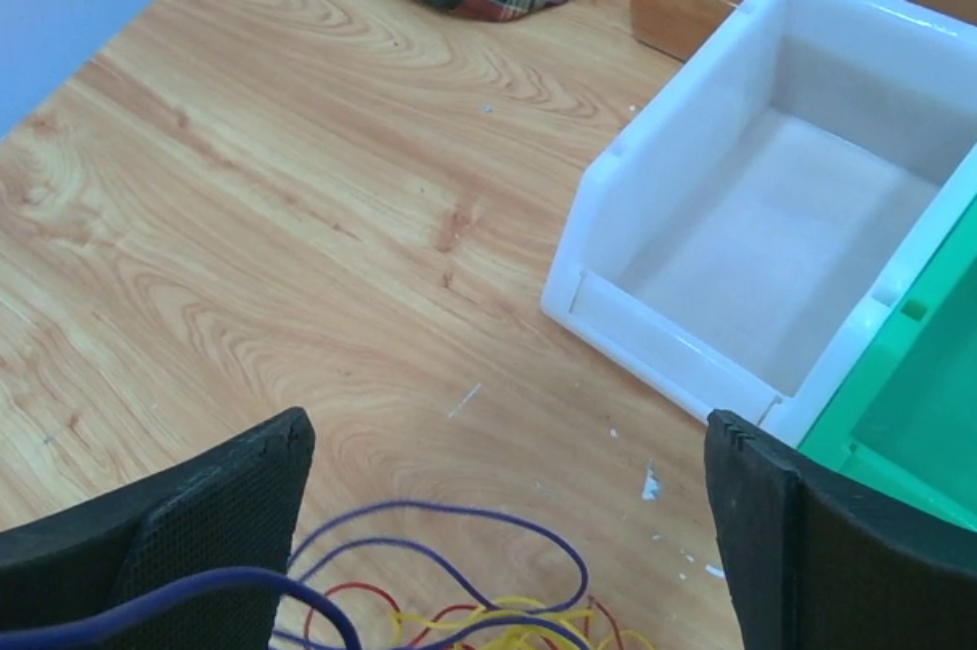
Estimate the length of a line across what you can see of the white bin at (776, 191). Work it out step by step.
Actual size: about 18.6 cm
Edge pixels: (641, 377), (910, 3)
Size in the image = sqrt((910 - 641)^2 + (377 - 3)^2) = 461 px
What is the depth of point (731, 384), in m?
0.26
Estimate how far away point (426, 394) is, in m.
0.33
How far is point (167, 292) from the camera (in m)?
0.38
